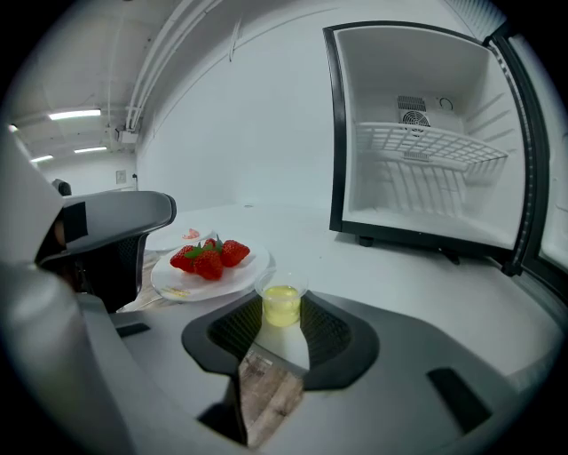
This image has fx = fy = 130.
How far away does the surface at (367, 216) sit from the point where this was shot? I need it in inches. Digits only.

8.4

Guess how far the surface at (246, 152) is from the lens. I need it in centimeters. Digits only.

76.3

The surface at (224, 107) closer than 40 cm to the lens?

Nope.

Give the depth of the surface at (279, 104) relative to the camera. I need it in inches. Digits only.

23.0

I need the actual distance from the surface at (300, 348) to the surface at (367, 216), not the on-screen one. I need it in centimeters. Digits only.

21.9

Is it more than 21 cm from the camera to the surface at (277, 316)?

Nope.

